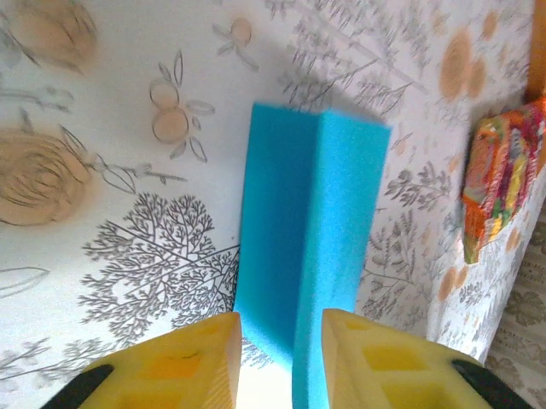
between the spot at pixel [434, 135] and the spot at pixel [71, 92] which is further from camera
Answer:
The spot at pixel [434, 135]
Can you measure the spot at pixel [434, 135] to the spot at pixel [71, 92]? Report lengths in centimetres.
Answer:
Approximately 22.6 cm
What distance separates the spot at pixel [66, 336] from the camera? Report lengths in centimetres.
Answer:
Approximately 10.8 cm
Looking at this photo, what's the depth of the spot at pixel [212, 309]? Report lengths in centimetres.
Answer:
Approximately 14.6 cm
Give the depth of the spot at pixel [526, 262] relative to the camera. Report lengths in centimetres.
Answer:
Approximately 62.0 cm
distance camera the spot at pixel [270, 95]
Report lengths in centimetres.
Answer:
Approximately 13.5 cm
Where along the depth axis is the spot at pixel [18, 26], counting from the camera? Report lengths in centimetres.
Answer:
Approximately 8.0 cm
